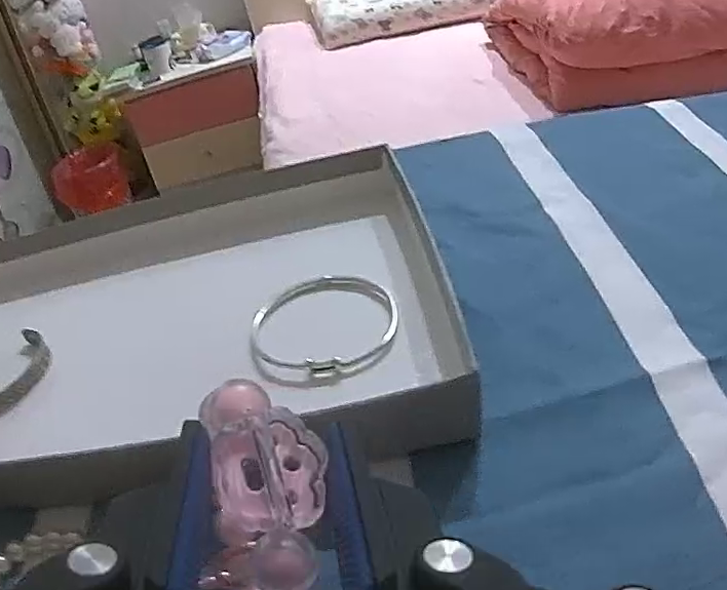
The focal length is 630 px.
Question: Hey, which is nearer the camera, the surface at (368, 134) or the surface at (50, 109)?
Answer: the surface at (368, 134)

Question: What's the straight distance from the surface at (141, 229) over to the surface at (368, 134)?
Answer: 0.9 meters

Question: how far the surface at (385, 50) from the surface at (50, 109)
Answer: 1.3 meters

Question: At what distance from the camera does the surface at (103, 196) appear?
Answer: 2.0 meters

